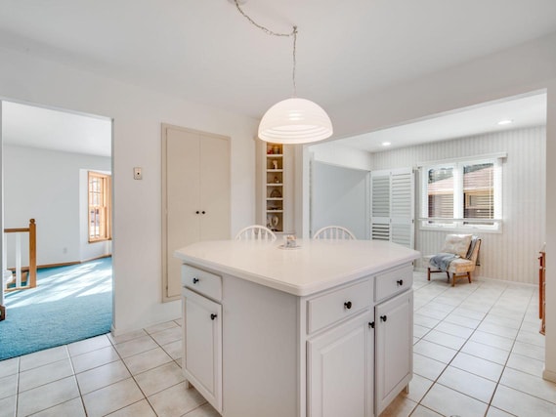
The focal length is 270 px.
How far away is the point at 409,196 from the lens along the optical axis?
5209 mm

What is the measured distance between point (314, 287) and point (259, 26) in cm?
179

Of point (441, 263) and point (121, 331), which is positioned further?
point (441, 263)

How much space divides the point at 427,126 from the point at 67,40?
427 centimetres

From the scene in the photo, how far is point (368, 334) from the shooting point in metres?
1.34

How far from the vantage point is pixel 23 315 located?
3.10 metres

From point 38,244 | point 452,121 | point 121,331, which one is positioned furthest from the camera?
point 38,244

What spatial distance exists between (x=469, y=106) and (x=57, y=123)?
5.25m

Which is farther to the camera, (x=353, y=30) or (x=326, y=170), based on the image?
(x=326, y=170)

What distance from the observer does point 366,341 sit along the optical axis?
133 centimetres

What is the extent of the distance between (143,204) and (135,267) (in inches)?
25.3

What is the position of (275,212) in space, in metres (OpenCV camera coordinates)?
(-0.04, 0.06, 3.82)

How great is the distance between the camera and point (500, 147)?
4274mm

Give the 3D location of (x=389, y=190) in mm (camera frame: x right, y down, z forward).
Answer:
(2288, -359, 5540)

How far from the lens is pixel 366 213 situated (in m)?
5.89

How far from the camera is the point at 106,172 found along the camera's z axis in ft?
21.7

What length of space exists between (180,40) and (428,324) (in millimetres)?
3471

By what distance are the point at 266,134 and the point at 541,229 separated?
14.7 ft

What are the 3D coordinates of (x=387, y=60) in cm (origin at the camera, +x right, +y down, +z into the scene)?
(91, -124, 225)

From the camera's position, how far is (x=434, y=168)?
16.6 ft

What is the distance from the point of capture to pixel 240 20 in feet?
5.98

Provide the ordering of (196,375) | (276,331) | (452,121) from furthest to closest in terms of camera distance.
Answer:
(452,121) > (196,375) > (276,331)

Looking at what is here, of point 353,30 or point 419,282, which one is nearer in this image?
point 353,30
